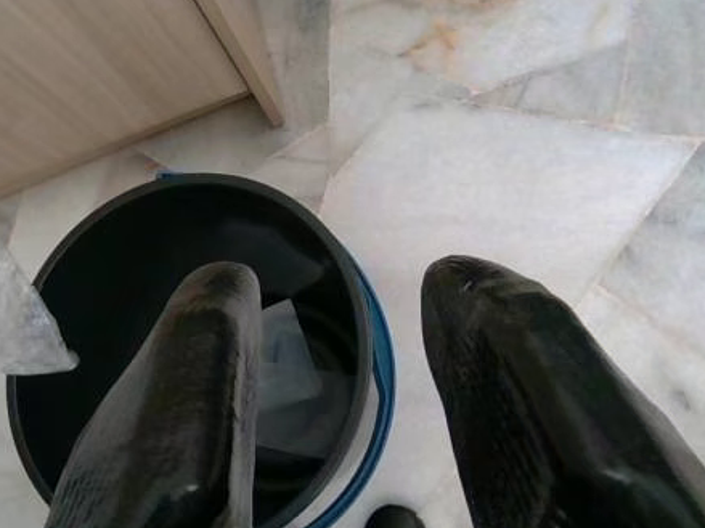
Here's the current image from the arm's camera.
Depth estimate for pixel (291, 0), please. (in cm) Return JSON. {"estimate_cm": 89.0}
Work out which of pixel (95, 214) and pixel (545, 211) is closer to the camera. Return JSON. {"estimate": "pixel (95, 214)"}
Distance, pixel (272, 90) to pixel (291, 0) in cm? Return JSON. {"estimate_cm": 17.7}
